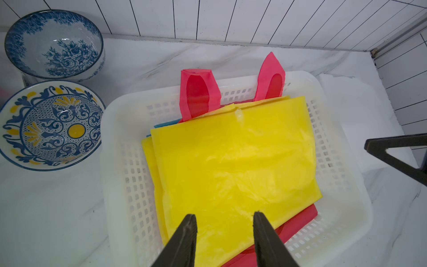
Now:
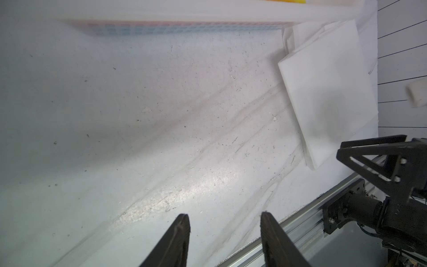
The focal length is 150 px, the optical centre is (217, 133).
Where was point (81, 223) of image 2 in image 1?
out of view
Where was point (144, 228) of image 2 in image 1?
out of view
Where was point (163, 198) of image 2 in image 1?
out of view
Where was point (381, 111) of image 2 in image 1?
out of view
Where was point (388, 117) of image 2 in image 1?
out of view
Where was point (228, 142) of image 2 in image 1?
out of view
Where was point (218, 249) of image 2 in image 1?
out of view
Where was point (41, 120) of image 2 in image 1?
out of view
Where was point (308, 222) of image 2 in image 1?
out of view
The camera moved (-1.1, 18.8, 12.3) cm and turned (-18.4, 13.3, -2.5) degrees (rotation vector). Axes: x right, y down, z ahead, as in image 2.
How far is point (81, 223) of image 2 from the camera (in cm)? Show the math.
In image 1: out of view, so can't triangulate
Depth ≈ 14.9 cm
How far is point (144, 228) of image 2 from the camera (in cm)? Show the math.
In image 1: out of view, so can't triangulate
Depth ≈ 17.7 cm
